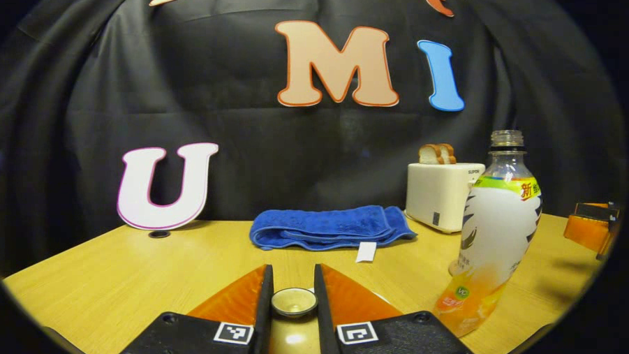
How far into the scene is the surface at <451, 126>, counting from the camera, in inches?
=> 25.9 in.
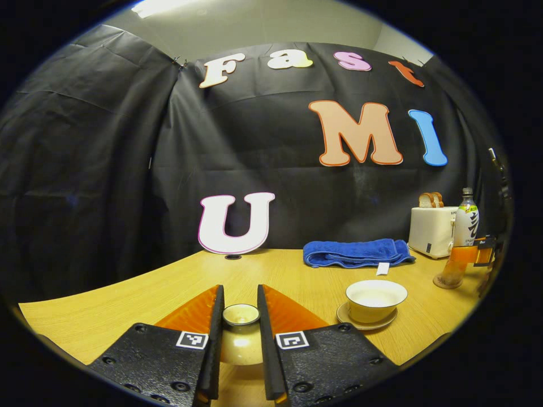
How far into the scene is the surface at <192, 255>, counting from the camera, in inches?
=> 22.8 in.
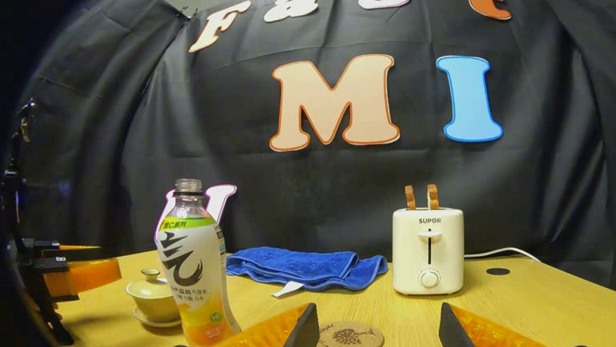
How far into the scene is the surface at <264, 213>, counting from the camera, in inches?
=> 31.7 in.
